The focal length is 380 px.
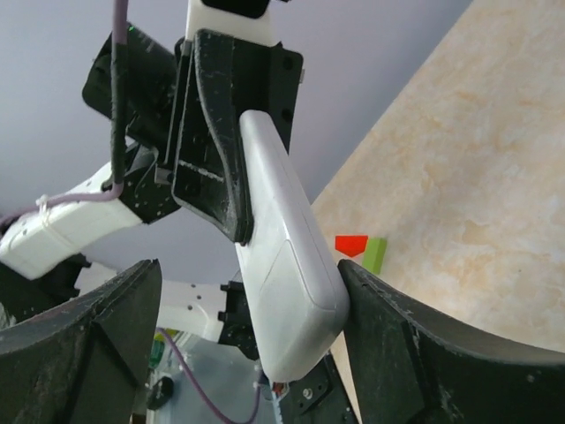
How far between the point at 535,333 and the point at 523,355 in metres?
0.35

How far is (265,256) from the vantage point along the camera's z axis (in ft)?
0.52

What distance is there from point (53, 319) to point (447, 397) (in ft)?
0.27

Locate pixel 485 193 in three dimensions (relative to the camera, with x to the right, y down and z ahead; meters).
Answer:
(0.232, -0.022, 0.455)

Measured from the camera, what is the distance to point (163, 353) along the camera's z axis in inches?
34.13

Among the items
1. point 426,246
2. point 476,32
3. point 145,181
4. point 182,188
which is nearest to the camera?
point 182,188

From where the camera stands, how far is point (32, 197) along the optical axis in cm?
70.0

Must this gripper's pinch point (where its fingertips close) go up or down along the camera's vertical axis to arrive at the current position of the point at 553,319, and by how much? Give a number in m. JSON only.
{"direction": "down", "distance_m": 0.071}

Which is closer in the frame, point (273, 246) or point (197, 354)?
point (273, 246)

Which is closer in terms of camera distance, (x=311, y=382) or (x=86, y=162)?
(x=311, y=382)

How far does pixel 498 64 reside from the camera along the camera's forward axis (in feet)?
1.74

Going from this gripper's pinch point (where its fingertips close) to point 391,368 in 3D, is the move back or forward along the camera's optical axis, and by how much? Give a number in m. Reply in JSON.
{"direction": "back", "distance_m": 0.056}

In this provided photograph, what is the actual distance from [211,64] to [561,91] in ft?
1.37

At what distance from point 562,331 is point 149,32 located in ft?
2.17

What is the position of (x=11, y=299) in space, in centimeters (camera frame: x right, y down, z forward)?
(-31.1, 9.9, 41.1)

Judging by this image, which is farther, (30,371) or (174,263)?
(174,263)

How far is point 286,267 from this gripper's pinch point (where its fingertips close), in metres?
0.02

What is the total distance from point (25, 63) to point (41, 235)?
0.38m

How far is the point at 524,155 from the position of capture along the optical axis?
0.44 m

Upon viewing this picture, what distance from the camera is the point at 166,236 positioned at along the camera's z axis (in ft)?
2.63

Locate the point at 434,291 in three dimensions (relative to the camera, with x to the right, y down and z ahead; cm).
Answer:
(17.3, 9.2, 44.8)

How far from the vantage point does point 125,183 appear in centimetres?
34.0

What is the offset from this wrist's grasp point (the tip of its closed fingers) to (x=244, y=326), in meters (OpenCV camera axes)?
(-0.035, 0.126, 0.340)

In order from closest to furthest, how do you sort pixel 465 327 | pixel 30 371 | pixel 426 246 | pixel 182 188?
pixel 30 371 < pixel 465 327 < pixel 182 188 < pixel 426 246

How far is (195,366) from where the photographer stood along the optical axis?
842mm

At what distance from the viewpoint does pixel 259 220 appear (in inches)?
6.64

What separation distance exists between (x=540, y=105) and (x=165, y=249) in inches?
27.16
